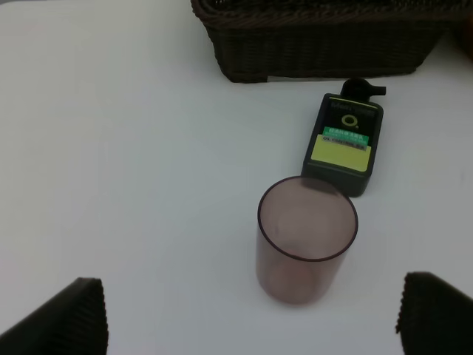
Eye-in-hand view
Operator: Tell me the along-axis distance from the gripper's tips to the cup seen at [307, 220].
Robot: Around 0.217 m to go.
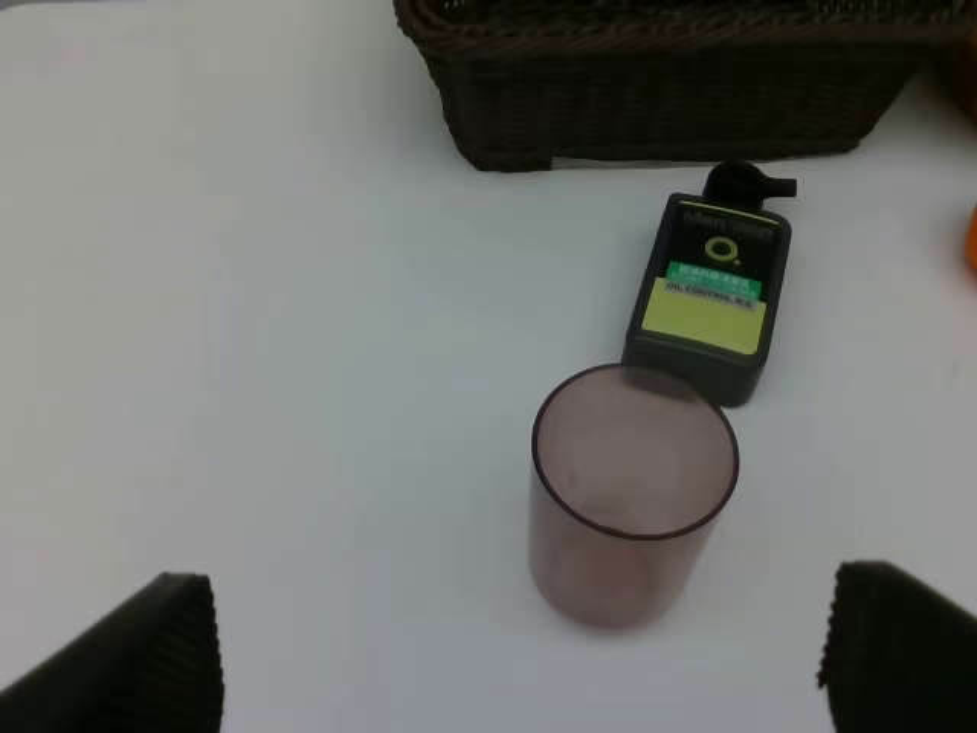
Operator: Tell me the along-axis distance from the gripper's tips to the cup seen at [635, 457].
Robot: Around 0.218 m to go.
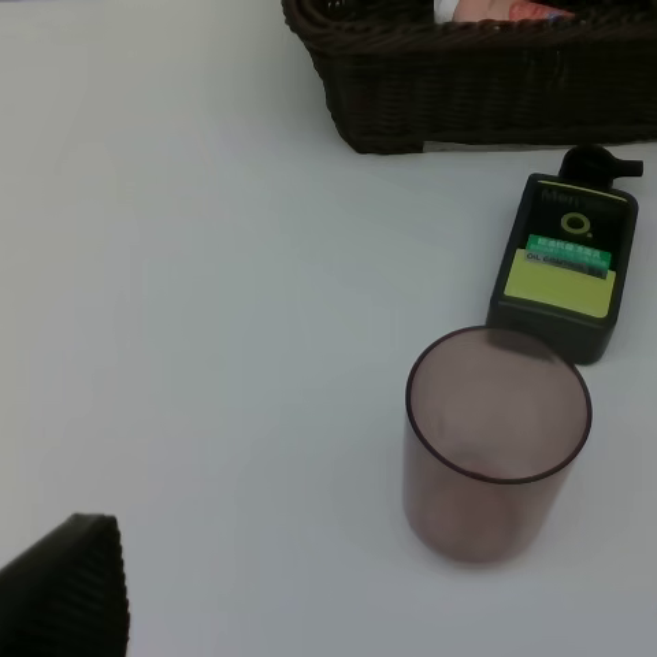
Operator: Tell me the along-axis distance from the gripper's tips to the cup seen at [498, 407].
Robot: Around 0.217 m to go.
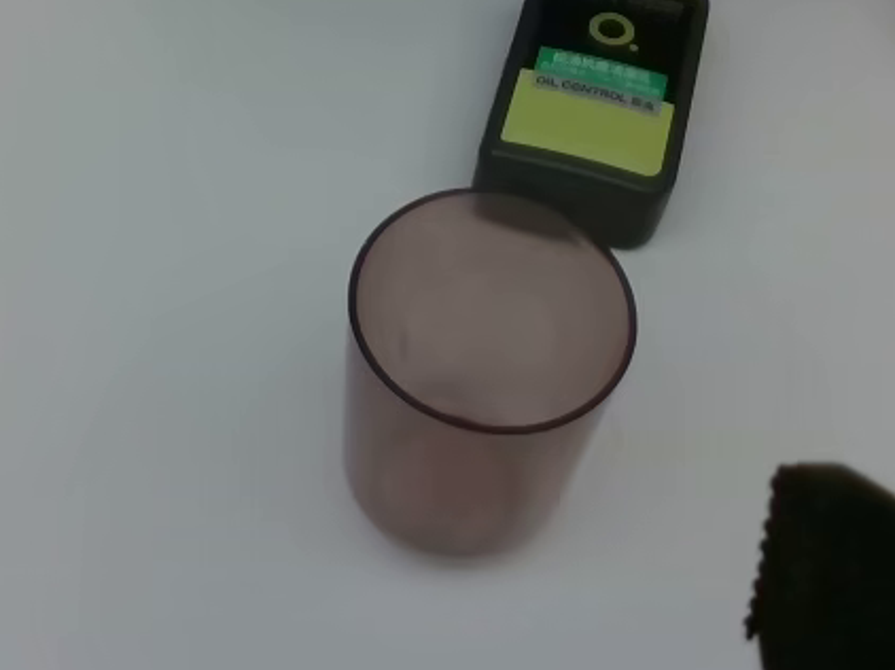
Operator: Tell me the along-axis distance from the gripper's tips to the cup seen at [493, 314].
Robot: Around 0.217 m to go.
